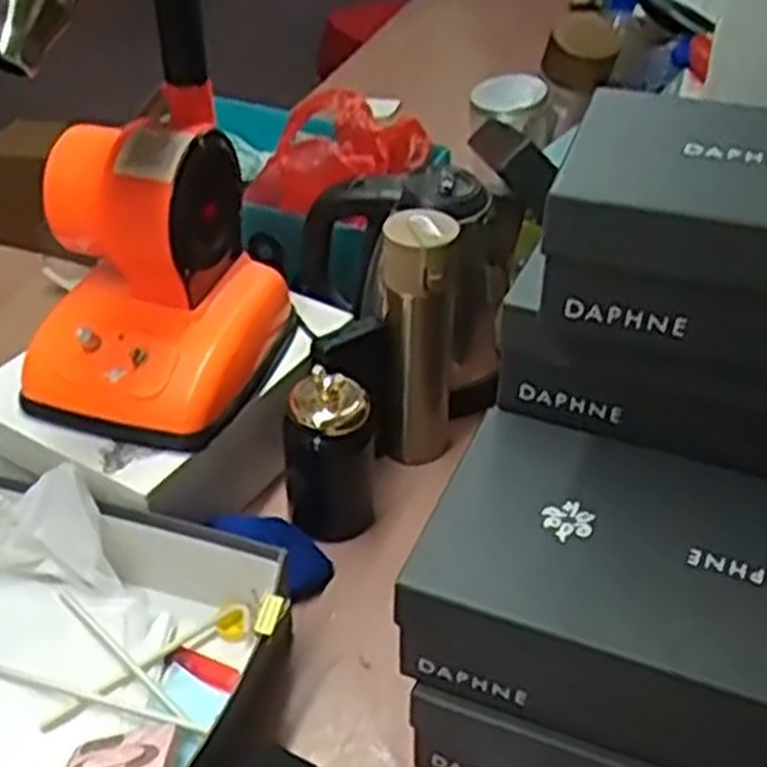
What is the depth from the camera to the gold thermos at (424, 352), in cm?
90.9
